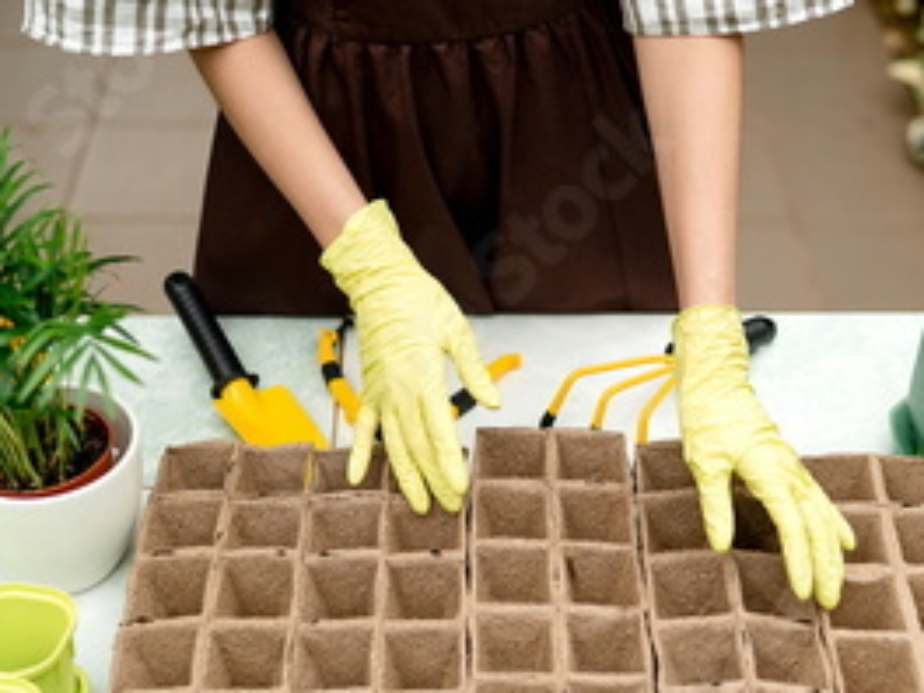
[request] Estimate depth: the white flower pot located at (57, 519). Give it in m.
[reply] I'd estimate 1.36 m.
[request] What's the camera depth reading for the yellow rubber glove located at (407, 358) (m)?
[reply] It's roughly 1.44 m from the lens.
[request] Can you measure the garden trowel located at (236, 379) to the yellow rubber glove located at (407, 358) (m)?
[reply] Straight line: 0.14 m.
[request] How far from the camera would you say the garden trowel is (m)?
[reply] I'd estimate 1.51 m.
